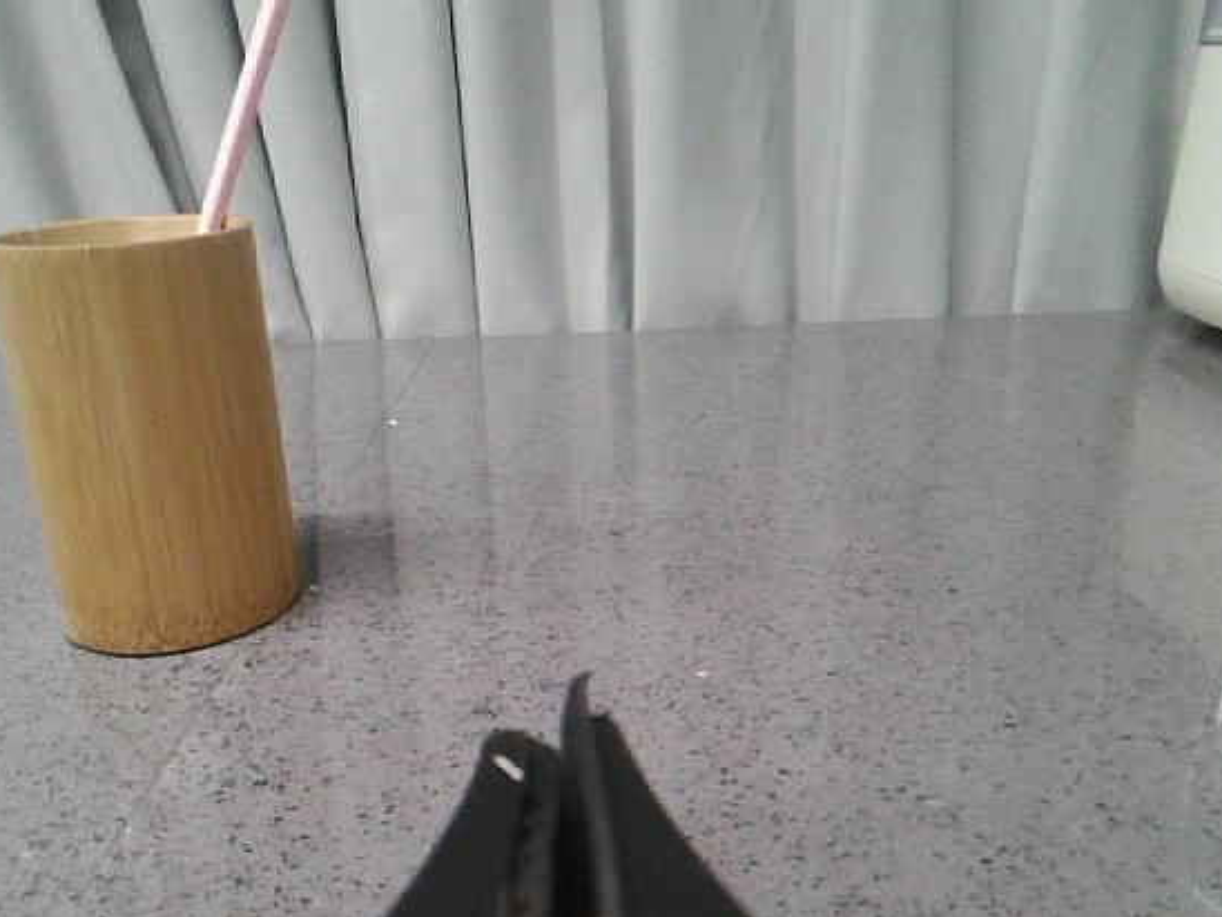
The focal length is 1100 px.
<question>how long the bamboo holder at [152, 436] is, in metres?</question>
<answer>0.150 m</answer>
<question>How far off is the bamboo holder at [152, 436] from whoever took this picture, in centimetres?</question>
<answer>33.2 cm</answer>
